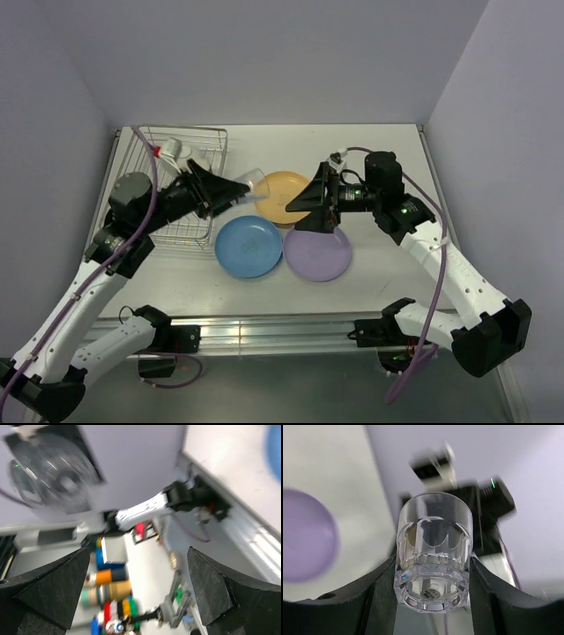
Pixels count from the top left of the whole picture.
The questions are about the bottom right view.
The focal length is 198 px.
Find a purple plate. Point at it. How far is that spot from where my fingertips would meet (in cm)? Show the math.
Where the fingertips would meet: at (435, 559), depth: about 14.9 cm
Purple plate: at (303, 535), depth: about 44.0 cm
Ahead = object depth - fingertip depth = 44.0 - 14.9 = 29.1 cm
Right of the fingertips: about -31.0 cm
Down from the fingertips: about -2.0 cm
Distance = sqrt(ahead^2 + right^2 + down^2) = sqrt(29.1^2 + (-31.0)^2 + (-2.0)^2) = 42.6 cm
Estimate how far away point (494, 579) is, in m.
0.097
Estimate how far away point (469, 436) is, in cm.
70.8
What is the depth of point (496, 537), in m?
0.404
